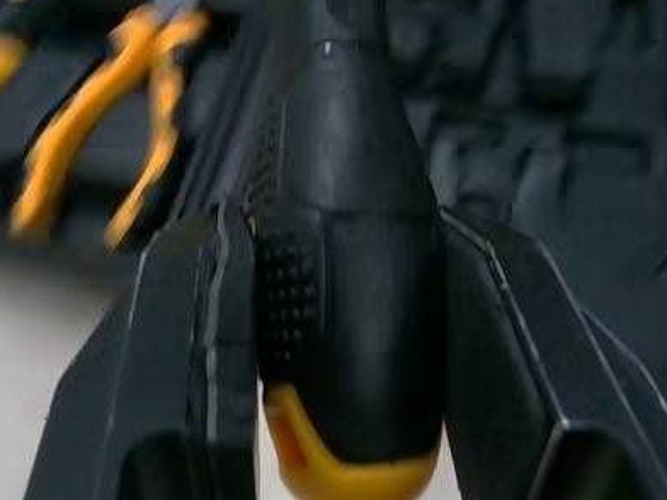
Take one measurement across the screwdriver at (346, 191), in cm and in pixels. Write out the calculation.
True size: about 2.4 cm
Opposite edges: (247, 199), (428, 186)
Size in the image = sqrt((428 - 247)^2 + (199 - 186)^2) = 181 px
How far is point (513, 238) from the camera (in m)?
0.077
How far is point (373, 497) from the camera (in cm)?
7.7
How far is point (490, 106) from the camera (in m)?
0.205
